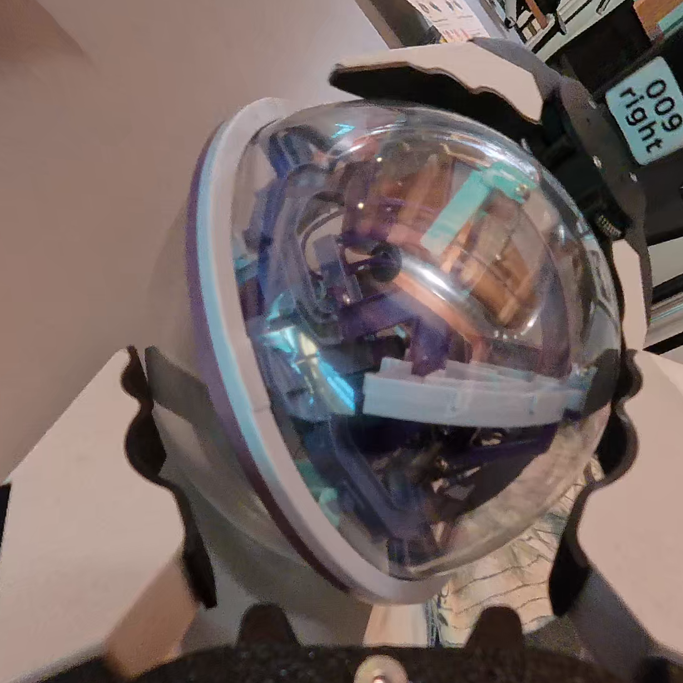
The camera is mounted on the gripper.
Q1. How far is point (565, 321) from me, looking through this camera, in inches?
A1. 4.4 inches, roughly.

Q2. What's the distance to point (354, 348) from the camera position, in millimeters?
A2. Its depth is about 100 millimeters.

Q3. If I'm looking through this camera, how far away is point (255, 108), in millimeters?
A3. 131 millimeters.

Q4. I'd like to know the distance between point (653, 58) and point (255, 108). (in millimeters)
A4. Roughly 180 millimeters in a straight line.

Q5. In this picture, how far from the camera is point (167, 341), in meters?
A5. The camera is 0.115 meters from point (167, 341).

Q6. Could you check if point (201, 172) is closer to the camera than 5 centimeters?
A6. no

